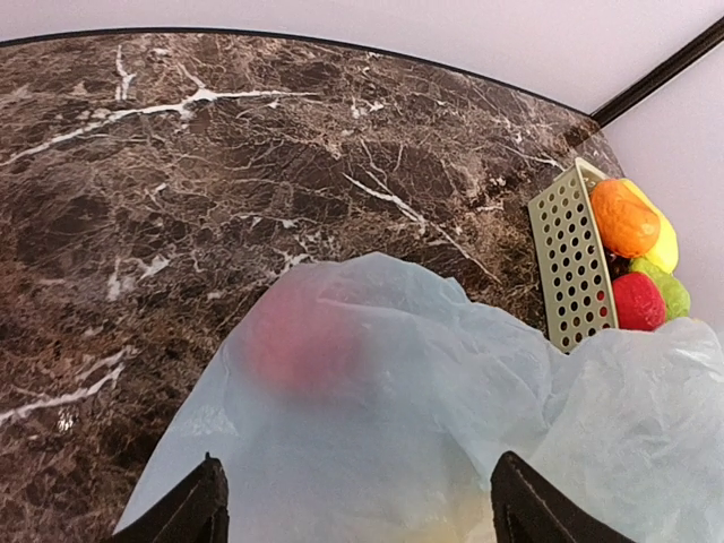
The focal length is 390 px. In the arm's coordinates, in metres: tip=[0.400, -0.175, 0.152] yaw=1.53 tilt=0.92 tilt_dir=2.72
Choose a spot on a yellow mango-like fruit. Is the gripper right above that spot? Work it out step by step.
Yellow mango-like fruit: at (662, 255)
Where the gripper would land: (257, 452)
Gap right in the image ≈ 0.366 m
Gap up in the image ≈ 0.153 m
Image right, in the arm's axes = (cos(yaw), sin(yaw)) = (cos(1.53), sin(1.53)) = (0.041, 0.999)
Image up, in the arm's axes = (-sin(yaw), cos(yaw)) = (-0.999, 0.041)
Move = gap right × image right + gap up × image up = 0.366 × (0.041, 0.999) + 0.153 × (-0.999, 0.041) = (-0.138, 0.372) m
Target = tip + move = (0.400, -0.175) + (-0.138, 0.372) = (0.262, 0.197) m
Distance to move = √((-0.138)² + 0.372²) = 0.397 m
Lined up (within 0.02 m)? 0.397 ≥ 0.02, so no
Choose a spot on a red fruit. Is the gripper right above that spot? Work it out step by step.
Red fruit: at (639, 302)
Where the gripper would land: (257, 452)
Gap right in the image ≈ 0.281 m
Gap up in the image ≈ 0.095 m
Image right, in the arm's axes = (cos(yaw), sin(yaw)) = (cos(1.53), sin(1.53)) = (0.041, 0.999)
Image up, in the arm's axes = (-sin(yaw), cos(yaw)) = (-0.999, 0.041)
Move = gap right × image right + gap up × image up = 0.281 × (0.041, 0.999) + 0.095 × (-0.999, 0.041) = (-0.083, 0.285) m
Target = tip + move = (0.400, -0.175) + (-0.083, 0.285) = (0.317, 0.110) m
Distance to move = √((-0.083)² + 0.285²) = 0.297 m
Lined up (within 0.02 m)? 0.297 ≥ 0.02, so no
